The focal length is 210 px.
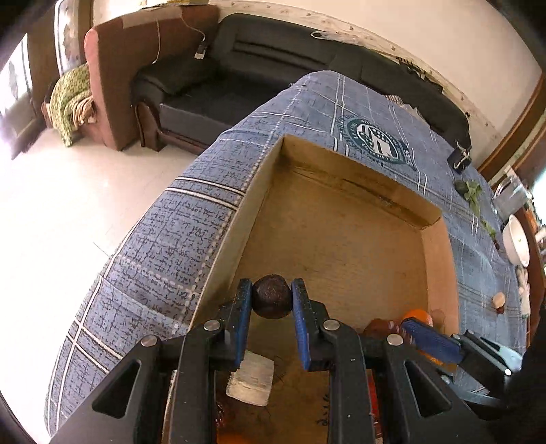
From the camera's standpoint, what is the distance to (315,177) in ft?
0.65

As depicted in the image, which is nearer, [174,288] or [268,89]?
[174,288]

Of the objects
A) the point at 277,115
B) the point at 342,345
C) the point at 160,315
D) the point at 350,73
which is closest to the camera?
the point at 342,345

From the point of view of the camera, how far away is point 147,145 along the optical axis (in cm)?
114.5

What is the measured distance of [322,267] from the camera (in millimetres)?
158

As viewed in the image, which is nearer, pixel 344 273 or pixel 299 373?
pixel 299 373

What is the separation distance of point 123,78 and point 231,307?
134.5 centimetres

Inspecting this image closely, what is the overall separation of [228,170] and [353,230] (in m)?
0.13

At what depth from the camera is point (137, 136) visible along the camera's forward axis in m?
1.13

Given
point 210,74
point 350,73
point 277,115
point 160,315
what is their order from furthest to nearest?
point 210,74 → point 350,73 → point 277,115 → point 160,315

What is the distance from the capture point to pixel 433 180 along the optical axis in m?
0.29

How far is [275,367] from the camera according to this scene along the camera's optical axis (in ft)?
0.37

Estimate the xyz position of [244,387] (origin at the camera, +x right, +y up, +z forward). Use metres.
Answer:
(-0.014, -0.079, 0.083)

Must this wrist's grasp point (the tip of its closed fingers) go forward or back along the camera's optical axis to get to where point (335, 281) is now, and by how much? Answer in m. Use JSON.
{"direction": "forward", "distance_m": 0.023}

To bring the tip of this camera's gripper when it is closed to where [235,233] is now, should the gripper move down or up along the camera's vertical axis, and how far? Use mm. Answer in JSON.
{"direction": "up", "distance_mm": 33}

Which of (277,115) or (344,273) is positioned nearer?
(344,273)

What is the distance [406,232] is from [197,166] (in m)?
0.23

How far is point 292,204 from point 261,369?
5.23 inches

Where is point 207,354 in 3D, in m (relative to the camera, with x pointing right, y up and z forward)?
(-0.022, -0.043, 0.062)

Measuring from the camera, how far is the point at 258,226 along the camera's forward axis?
163 mm

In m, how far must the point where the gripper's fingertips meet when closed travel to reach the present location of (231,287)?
0.03

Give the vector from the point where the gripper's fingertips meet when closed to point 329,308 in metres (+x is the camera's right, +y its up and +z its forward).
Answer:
(0.043, -0.022, 0.012)

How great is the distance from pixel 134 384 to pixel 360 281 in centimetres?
16.5

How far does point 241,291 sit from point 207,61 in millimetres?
1455

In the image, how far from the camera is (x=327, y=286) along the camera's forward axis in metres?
0.15

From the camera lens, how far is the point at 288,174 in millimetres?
196

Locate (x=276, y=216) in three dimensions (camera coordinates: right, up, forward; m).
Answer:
(0.004, 0.011, 0.172)
